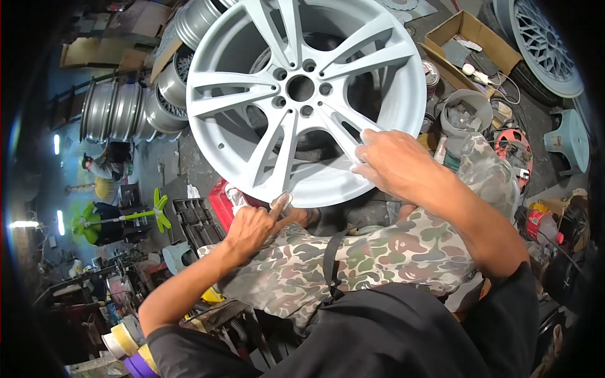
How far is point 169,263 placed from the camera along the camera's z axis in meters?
1.188

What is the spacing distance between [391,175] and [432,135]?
49.8 cm

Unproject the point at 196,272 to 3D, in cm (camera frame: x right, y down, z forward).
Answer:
(-19.2, 13.1, 27.5)

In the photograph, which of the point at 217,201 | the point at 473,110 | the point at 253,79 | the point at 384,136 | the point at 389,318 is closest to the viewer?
the point at 384,136

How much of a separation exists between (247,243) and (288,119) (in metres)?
0.282

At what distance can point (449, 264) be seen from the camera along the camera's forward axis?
0.252 metres

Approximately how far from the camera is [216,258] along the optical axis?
302 mm

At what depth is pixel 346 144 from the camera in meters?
0.394

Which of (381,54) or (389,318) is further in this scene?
(381,54)

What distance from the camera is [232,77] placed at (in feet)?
1.143

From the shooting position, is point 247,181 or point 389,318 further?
point 247,181

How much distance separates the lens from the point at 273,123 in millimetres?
418

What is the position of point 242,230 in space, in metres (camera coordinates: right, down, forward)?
(-0.122, 0.063, 0.344)

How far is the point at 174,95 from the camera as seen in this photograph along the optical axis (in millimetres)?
772

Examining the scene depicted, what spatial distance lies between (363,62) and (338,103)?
110 millimetres

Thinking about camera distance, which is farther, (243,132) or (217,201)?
(217,201)

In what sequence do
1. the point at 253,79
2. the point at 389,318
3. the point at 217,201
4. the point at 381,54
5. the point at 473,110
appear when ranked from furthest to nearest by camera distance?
the point at 217,201
the point at 473,110
the point at 253,79
the point at 381,54
the point at 389,318

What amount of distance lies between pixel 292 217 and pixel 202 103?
46.5 centimetres

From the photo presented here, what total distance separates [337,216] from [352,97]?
0.448 metres

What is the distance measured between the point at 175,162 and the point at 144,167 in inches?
50.86

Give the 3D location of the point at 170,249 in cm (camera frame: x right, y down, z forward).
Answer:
(-107.6, 41.3, 120.1)

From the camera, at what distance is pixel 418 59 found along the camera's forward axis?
27.2 centimetres

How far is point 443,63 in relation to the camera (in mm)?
400
